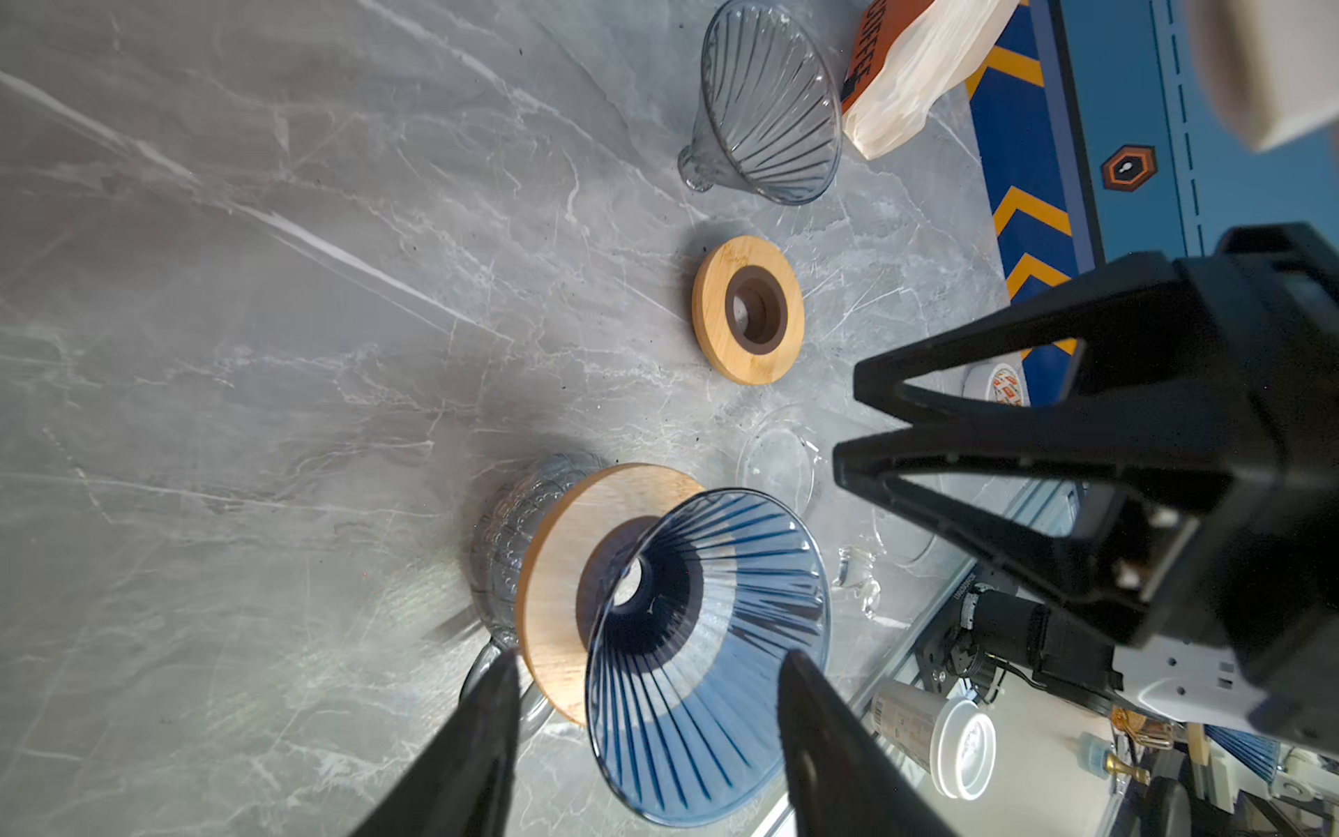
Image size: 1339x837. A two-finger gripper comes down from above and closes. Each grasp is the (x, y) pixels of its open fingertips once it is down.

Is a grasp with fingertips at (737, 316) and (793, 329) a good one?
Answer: Yes

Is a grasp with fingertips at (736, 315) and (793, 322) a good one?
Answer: Yes

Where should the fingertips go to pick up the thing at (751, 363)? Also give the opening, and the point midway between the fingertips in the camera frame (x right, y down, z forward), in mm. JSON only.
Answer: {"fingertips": [[736, 313], [756, 398]], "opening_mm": 63, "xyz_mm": [72, -38, 357]}

